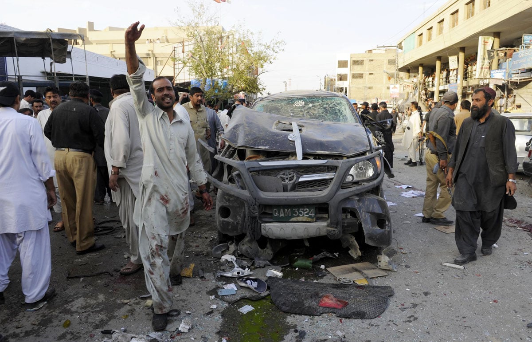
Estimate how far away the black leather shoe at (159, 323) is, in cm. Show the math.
Edge pixels: (159, 314), (159, 331)
Real size across the line of sight ≈ 13.3 cm
Apparent size = 331 − 314 = 17 px
Focal length ≈ 370 px
Depth = focal length × real size ÷ apparent size = 370 × 13.3 ÷ 17 = 289.5 cm
